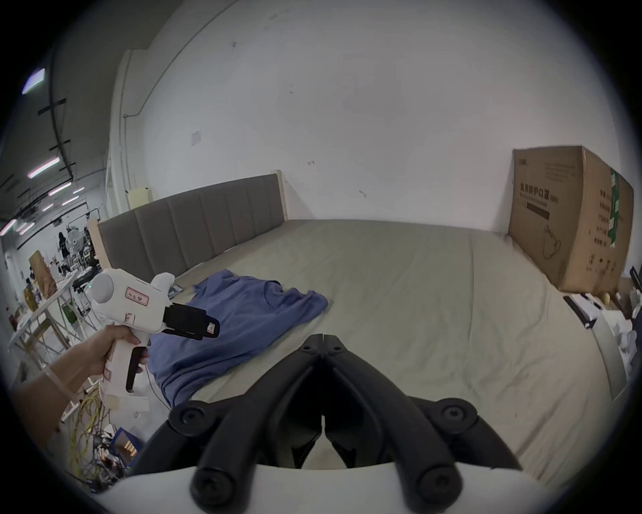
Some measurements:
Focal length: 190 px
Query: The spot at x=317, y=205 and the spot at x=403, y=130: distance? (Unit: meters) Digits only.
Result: 0.73
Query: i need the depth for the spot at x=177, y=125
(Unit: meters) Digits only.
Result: 1.63
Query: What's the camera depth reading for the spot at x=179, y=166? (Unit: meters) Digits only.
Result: 1.88
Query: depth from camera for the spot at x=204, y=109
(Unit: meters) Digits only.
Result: 1.34
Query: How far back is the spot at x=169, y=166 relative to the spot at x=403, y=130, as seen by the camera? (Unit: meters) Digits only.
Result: 1.21
